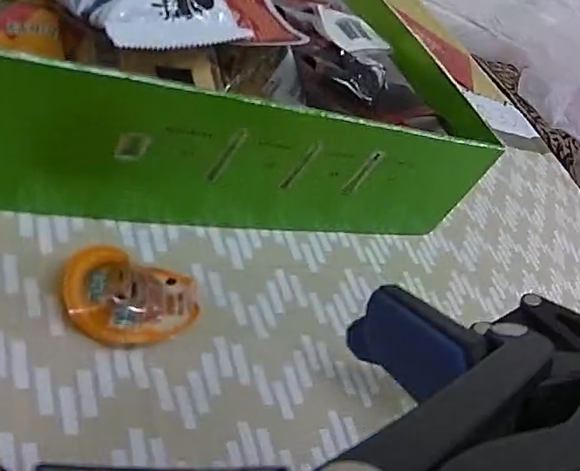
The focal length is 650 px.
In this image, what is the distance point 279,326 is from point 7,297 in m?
0.109

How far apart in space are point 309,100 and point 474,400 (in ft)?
0.835

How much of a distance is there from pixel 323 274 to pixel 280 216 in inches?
1.32

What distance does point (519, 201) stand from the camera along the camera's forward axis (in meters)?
0.486

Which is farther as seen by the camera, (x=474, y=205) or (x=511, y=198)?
(x=511, y=198)

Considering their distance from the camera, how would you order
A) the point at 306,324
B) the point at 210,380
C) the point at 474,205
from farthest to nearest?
1. the point at 474,205
2. the point at 306,324
3. the point at 210,380

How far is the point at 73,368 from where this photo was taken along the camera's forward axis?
19.7cm

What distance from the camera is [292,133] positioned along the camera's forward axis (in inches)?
9.63

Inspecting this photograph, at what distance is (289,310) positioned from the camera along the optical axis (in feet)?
0.887

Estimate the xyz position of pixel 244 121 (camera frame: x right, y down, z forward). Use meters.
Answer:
(-0.016, -0.040, 0.229)

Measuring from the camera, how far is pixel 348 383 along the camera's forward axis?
0.862 ft

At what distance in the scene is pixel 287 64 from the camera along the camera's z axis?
0.318 metres

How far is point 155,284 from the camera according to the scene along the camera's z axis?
219 mm

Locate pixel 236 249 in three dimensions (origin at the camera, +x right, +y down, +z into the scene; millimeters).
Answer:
(-22, 6, 277)

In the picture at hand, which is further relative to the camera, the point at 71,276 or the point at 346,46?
the point at 346,46

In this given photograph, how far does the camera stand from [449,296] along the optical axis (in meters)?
0.345

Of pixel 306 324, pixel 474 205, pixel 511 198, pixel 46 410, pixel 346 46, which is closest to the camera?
pixel 46 410

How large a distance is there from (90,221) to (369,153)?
11.9 cm

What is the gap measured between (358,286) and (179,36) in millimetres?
142

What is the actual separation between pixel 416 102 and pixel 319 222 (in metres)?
0.102

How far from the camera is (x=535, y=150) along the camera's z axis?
595mm

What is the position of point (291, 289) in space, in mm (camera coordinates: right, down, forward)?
(1, 23, 281)

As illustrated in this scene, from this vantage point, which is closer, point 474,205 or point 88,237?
point 88,237
